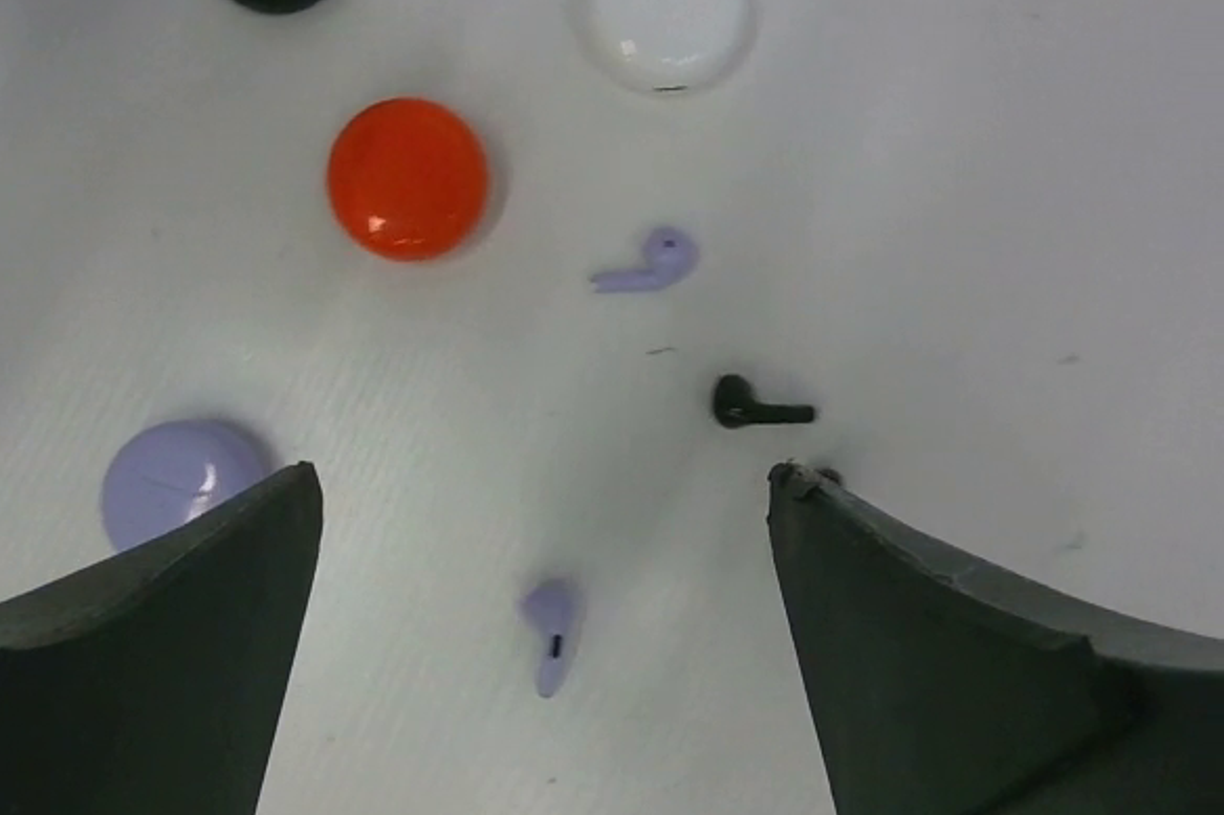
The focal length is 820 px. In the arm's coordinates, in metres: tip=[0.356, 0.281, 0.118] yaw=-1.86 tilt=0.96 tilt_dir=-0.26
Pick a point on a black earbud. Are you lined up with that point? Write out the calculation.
Black earbud: at (734, 403)
Where the gripper would land, going straight down: (559, 465)
Error right in the image: about 0.052 m
Error up in the image: about 0.019 m
Image right, in the arm's axes = (cos(yaw), sin(yaw)) = (cos(-1.86), sin(-1.86)) = (-0.285, -0.958)
Image up, in the arm's axes = (-sin(yaw), cos(yaw)) = (0.958, -0.285)
Move = error right * image right + error up * image up = 0.052 * (-0.285, -0.958) + 0.019 * (0.958, -0.285) = (0.003, -0.055) m
Target = tip + move = (0.356, 0.281) + (0.003, -0.055) = (0.359, 0.226) m
Length of the move = sqrt(0.003^2 + (-0.055)^2) = 0.055 m
Lined up (within 0.02 m)? 0.055 >= 0.02, so no
